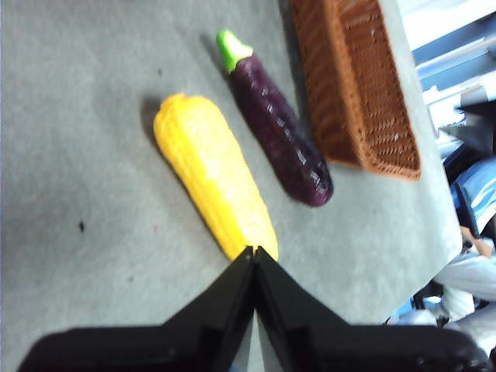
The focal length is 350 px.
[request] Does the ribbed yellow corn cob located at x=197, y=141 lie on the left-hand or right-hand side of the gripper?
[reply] Left
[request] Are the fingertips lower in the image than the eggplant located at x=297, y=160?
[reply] Yes
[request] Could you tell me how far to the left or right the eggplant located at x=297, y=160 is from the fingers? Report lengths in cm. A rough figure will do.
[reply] Right 4 cm
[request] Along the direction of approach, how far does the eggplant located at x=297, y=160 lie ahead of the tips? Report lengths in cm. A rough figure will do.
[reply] ~18 cm
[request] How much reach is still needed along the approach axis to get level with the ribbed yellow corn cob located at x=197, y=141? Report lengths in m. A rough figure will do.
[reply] ~0.09 m
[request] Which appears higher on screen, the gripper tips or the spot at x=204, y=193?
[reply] The spot at x=204, y=193
